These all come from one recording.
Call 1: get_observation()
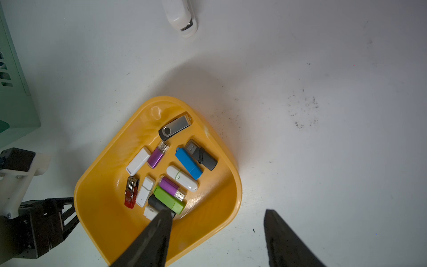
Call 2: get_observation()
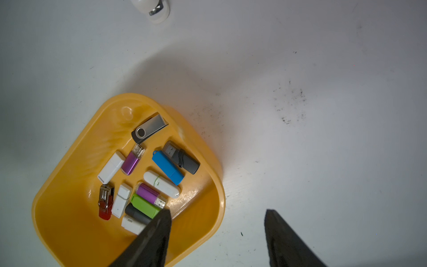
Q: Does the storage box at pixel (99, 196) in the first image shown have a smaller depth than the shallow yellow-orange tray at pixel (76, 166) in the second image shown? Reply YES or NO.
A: NO.
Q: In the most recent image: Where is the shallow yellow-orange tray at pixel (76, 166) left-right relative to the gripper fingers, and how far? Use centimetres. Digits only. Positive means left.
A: +17.6
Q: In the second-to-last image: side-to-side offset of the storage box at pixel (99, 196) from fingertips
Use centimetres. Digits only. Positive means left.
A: +19.7
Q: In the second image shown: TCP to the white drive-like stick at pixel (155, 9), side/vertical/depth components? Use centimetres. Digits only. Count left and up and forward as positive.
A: (+6.8, +12.9, +14.7)
